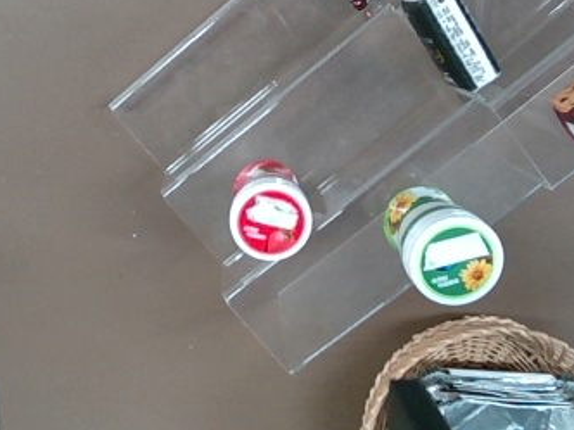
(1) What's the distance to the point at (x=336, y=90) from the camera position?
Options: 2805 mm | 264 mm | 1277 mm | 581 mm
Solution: 581 mm
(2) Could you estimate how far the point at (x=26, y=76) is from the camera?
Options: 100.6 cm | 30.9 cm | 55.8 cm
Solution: 55.8 cm
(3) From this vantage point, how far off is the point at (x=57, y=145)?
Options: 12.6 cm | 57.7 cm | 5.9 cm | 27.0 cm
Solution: 57.7 cm
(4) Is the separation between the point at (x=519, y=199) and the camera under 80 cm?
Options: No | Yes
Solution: Yes
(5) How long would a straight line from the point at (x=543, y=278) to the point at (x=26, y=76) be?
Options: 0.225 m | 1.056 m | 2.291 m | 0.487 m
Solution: 0.487 m
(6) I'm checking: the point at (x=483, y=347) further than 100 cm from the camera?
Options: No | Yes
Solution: No
